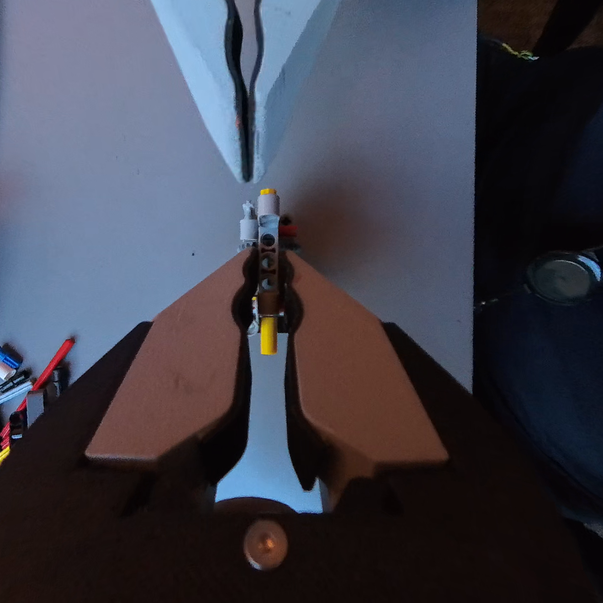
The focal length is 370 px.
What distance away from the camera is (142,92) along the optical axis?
209mm

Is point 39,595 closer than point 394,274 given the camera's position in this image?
Yes

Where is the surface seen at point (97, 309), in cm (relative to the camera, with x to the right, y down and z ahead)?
(-11.8, 0.4, 20.1)

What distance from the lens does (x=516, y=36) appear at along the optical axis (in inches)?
38.28

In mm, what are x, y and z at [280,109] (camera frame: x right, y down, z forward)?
(-7, -56, 106)

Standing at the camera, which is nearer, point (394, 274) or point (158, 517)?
point (158, 517)

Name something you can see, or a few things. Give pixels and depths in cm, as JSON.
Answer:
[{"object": "small grey-and-yellow brick assembly", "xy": [267, 252], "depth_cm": 13.0}, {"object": "grey table", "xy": [97, 115], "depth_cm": 20.7}]

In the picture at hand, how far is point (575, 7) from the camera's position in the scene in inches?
15.59

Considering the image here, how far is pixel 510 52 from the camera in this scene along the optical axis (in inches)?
13.17

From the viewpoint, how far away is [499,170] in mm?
263

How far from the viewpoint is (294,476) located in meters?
0.202

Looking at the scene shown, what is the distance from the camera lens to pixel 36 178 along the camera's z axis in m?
0.203

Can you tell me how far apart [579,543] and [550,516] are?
0.420m

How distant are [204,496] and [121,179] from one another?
0.634ft

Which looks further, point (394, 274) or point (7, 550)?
point (394, 274)

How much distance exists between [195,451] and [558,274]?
0.200 meters

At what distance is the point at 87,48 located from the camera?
8.21 inches

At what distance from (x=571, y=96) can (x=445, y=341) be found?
184 mm
